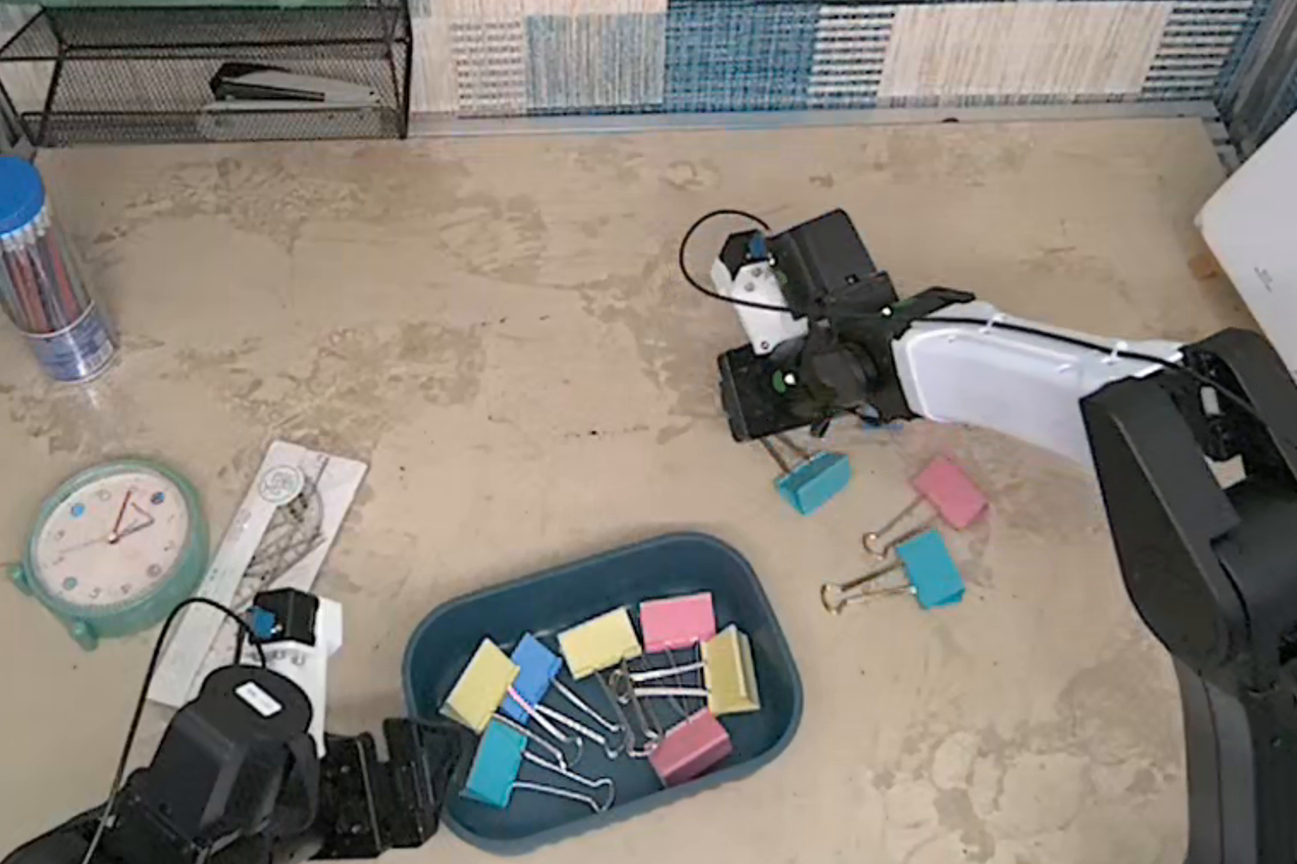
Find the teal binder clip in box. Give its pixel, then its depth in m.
(500, 748), 0.846 m
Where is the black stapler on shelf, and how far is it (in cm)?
(233, 79), 111.9 cm
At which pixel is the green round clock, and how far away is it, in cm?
(118, 543), 93.6 cm
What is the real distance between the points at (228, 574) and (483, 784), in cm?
24.4
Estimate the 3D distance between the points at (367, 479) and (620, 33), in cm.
47.2
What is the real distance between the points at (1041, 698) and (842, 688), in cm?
13.4
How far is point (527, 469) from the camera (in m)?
1.00
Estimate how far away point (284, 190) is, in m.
1.18
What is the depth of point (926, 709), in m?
0.89
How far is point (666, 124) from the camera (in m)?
1.26
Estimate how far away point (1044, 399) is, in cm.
64.0
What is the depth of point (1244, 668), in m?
0.56
